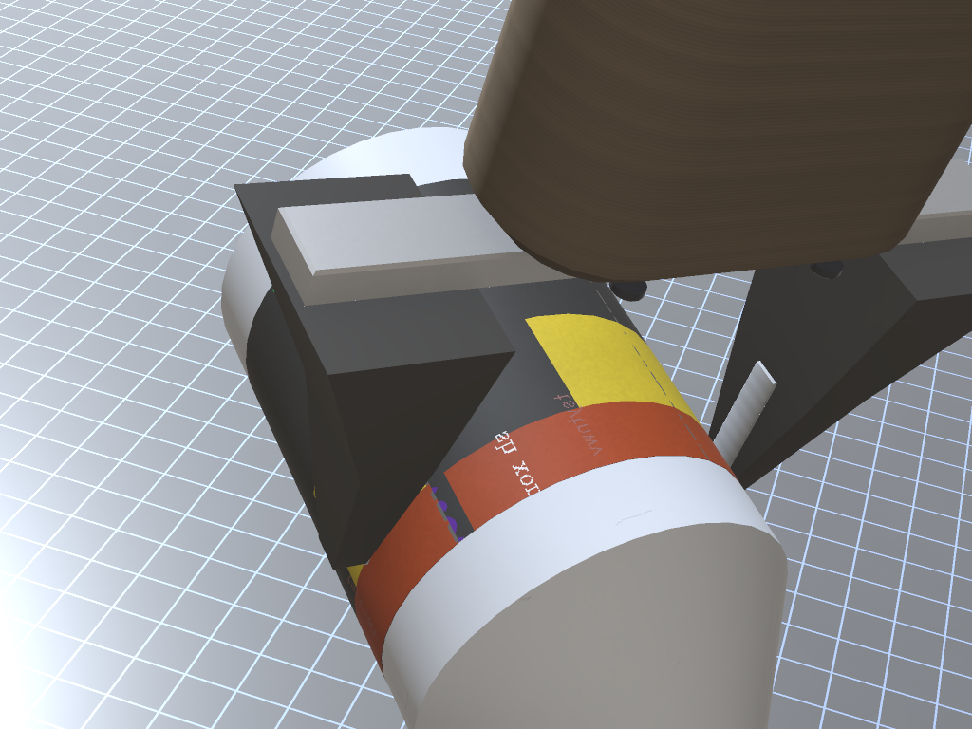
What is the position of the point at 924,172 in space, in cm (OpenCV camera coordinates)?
(5.9, -2.6, 21.6)

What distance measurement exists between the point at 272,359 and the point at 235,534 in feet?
1.262

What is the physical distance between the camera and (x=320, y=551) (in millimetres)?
654

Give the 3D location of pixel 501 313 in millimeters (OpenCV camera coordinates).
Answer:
(3, -8, 264)

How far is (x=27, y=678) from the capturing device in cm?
57.9

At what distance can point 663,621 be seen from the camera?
23.6 centimetres

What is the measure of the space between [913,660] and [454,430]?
1.526ft

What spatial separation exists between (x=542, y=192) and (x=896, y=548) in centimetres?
53.5

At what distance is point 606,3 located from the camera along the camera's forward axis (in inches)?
7.15

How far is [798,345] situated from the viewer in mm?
264

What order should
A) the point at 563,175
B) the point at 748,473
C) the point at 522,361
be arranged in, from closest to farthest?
1. the point at 563,175
2. the point at 522,361
3. the point at 748,473

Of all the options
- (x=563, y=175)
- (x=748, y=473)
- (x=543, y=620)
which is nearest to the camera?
(x=563, y=175)

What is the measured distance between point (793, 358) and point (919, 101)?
7.0cm

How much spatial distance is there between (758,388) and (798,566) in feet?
1.386

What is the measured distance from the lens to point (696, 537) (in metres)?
0.240

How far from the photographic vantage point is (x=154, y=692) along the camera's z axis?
580 mm

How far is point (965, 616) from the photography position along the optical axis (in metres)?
0.663

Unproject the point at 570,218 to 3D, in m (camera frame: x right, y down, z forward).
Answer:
(0.011, -0.018, 0.199)

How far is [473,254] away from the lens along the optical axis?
0.208m

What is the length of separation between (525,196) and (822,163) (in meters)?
0.038

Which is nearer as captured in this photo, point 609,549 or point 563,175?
point 563,175

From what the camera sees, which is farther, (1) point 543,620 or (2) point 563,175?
(1) point 543,620

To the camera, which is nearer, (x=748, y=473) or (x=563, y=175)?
(x=563, y=175)
